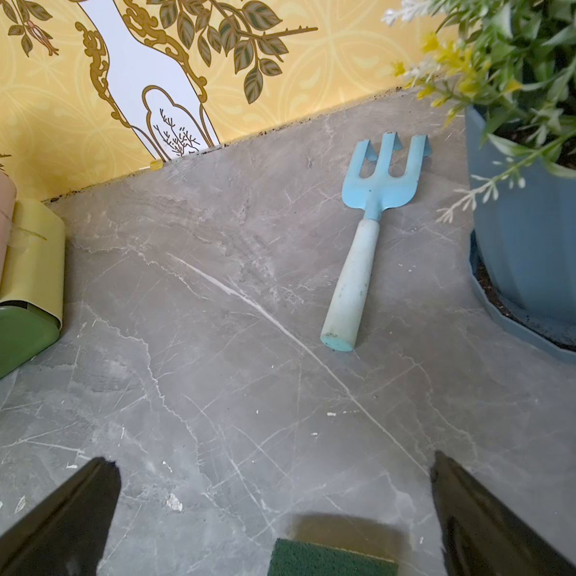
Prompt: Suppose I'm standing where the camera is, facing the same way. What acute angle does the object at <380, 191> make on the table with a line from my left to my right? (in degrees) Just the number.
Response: 64

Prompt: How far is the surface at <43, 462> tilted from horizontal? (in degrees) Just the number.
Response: 0

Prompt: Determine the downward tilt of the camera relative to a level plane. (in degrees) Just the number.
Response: 52

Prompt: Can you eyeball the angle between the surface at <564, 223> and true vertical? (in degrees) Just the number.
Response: 7

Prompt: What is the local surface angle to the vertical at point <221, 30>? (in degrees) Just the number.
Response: 5

